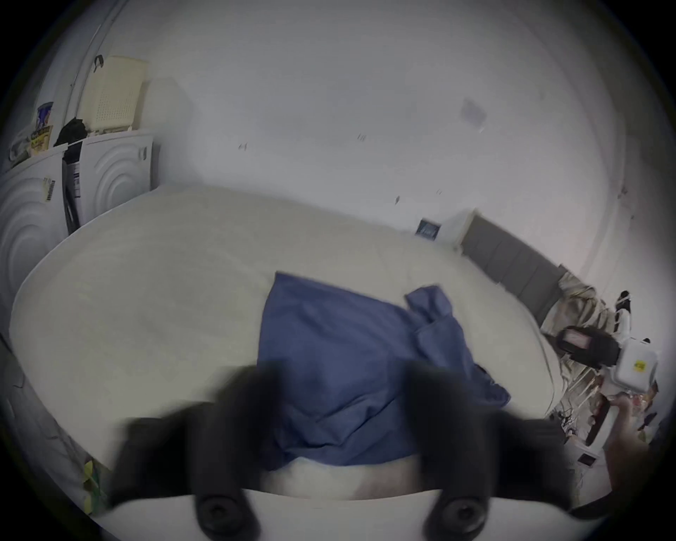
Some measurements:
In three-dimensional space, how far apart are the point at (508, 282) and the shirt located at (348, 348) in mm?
1047

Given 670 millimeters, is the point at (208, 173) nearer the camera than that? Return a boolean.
false

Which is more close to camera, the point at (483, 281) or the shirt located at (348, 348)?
shirt located at (348, 348)

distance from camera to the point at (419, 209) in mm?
1231

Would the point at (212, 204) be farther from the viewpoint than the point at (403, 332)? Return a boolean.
true

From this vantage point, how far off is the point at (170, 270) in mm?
346

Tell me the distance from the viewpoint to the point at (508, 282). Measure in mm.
846

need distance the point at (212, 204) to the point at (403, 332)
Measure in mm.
836

